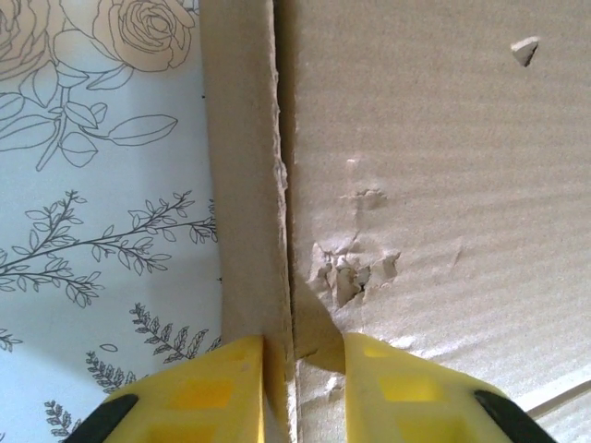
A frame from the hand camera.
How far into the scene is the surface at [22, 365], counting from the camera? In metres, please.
Around 0.105 metres.
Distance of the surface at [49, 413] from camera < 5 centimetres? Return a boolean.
False
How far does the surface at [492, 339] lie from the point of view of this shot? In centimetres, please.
Around 14.9 centimetres.
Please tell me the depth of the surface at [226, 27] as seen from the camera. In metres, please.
Around 0.099 metres.
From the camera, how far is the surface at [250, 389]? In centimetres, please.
Around 7.0 centimetres.
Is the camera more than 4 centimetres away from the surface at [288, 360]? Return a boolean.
True
